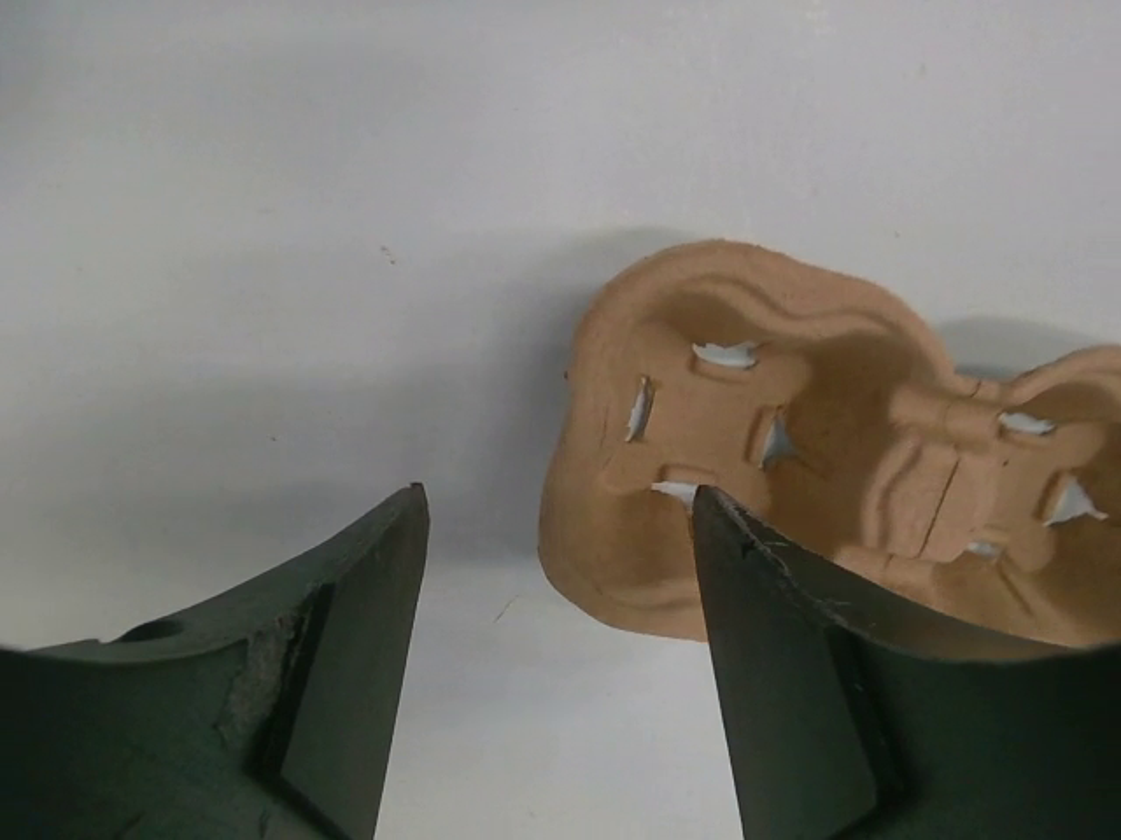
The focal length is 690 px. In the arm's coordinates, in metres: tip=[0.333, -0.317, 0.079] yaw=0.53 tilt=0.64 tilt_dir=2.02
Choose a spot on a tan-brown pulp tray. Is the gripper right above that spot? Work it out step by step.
Tan-brown pulp tray: pixel (761, 375)
Going straight down, the gripper lands at: (551, 459)
Offset right in the picture ~ 0.068 m
Offset up in the picture ~ 0.013 m
Picture right, in the arm's axes = (cos(yaw), sin(yaw)) = (cos(0.53), sin(0.53)) = (0.863, 0.506)
Picture up, in the arm's axes = (-sin(yaw), cos(yaw)) = (-0.506, 0.863)
Move = offset right * picture right + offset up * picture up = 0.068 * (0.863, 0.506) + 0.013 * (-0.506, 0.863) = (0.052, 0.046) m
New position = tip + move = (0.333, -0.317) + (0.052, 0.046) = (0.385, -0.271) m
Length of the move = sqrt(0.052**2 + 0.046**2) = 0.069 m
Lined up (within 0.02 m)? 0.069 >= 0.02, so no
